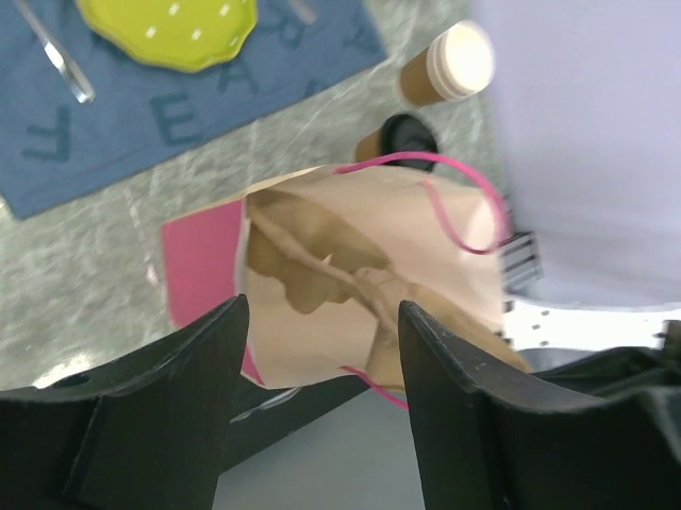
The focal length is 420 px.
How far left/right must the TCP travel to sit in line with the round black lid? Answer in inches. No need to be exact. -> Roughly 3 in right for the round black lid.
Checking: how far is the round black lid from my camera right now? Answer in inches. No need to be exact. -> Somewhere near 19 in.
